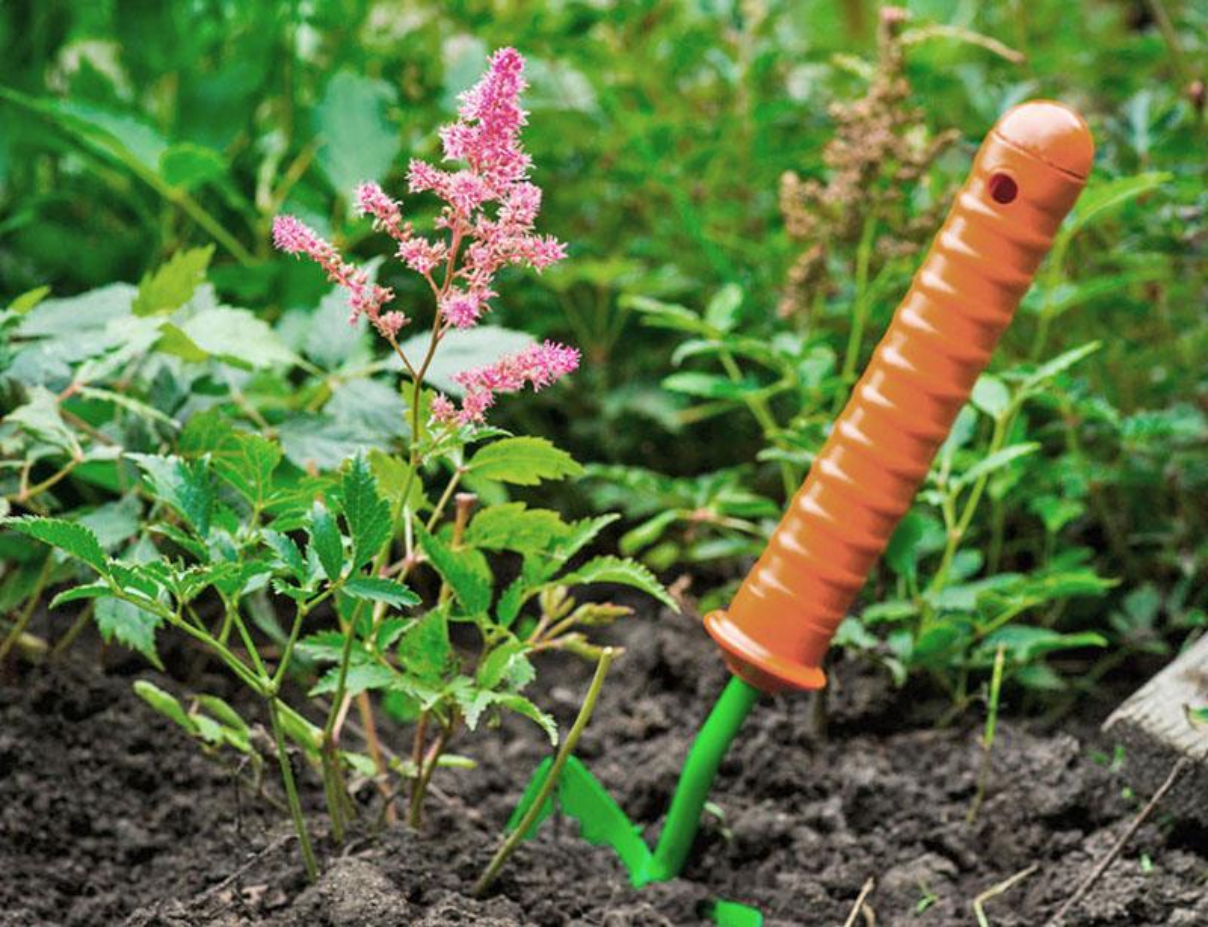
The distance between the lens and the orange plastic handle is 0.48 metres.
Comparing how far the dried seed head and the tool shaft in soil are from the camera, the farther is the dried seed head.
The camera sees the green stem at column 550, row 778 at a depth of 0.47 metres.
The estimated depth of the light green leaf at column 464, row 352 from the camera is 0.54 metres.
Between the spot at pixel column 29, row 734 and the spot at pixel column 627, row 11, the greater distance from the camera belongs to the spot at pixel column 627, row 11.
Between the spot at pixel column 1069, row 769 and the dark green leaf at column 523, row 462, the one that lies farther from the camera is the spot at pixel column 1069, row 769.
